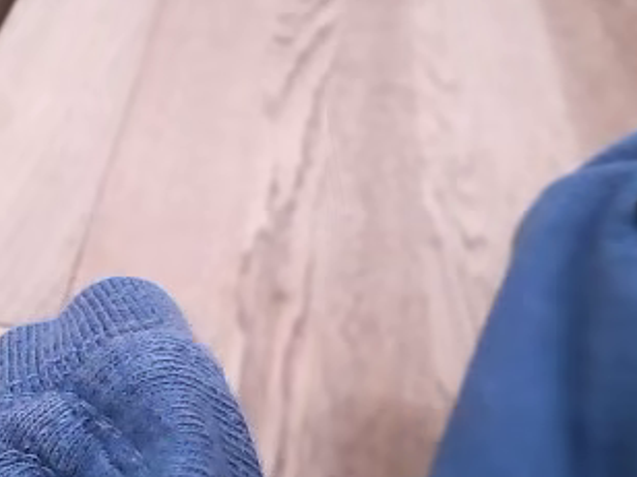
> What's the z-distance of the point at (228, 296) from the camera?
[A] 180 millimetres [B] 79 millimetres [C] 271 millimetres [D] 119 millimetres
[C] 271 millimetres
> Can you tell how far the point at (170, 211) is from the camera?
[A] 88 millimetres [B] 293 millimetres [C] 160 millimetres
[B] 293 millimetres
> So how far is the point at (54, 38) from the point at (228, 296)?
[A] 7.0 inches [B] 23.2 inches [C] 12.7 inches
[A] 7.0 inches
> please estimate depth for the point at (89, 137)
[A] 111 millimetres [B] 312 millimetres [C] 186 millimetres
[B] 312 millimetres
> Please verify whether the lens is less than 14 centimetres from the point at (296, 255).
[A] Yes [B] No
[B] No
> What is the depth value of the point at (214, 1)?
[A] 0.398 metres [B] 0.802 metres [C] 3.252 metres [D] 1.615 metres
[A] 0.398 metres
